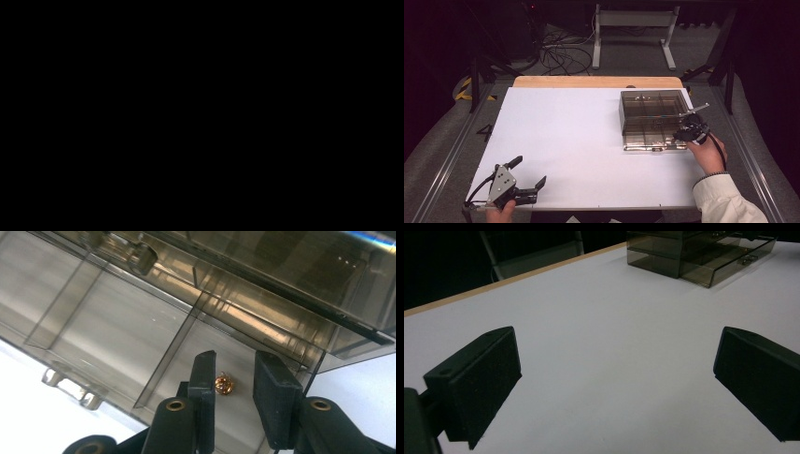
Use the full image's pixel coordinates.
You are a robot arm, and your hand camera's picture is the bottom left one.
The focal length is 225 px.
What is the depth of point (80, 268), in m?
0.150
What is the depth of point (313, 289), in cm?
7.2
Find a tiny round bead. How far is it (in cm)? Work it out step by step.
Pixel: (223, 385)
Endpoints: (224, 372), (224, 394)
Size in pixels = 394 - 372 = 22 px
Real size ≈ 1.3 cm
Distance from the camera = focal length * real size / size in pixels = 225 * 1.3 / 22 = 13.3 cm
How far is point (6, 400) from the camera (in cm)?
13.7
